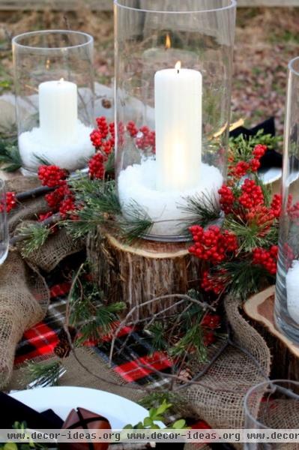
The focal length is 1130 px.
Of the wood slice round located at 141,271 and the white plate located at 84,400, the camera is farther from the wood slice round.
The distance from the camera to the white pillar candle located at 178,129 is 1.8 metres.
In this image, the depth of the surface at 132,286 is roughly 1.9 metres.
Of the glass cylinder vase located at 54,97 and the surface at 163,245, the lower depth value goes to the surface at 163,245.
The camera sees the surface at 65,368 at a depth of 1.8 metres.
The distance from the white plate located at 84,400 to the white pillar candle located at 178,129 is 0.5 metres.
